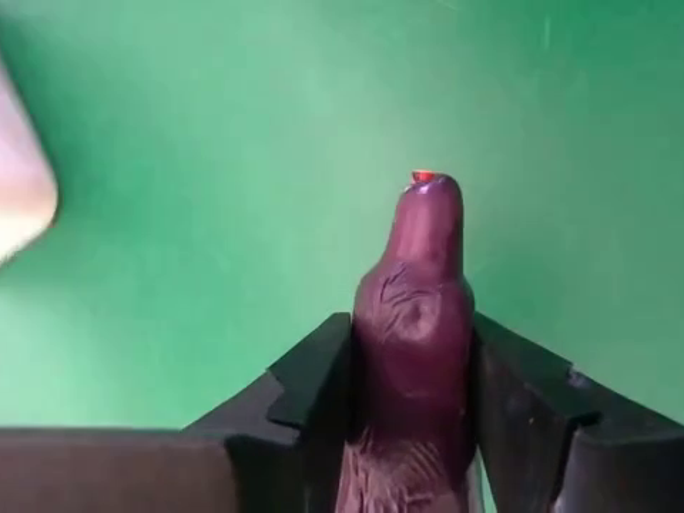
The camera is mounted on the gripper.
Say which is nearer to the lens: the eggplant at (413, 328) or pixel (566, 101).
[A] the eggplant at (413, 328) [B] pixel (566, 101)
A
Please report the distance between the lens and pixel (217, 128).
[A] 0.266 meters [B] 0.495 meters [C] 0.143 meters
A
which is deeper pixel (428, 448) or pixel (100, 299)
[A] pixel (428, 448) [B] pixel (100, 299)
B
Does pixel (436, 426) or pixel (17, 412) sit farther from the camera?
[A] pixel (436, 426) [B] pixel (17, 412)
B
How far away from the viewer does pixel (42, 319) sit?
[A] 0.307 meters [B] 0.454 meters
A
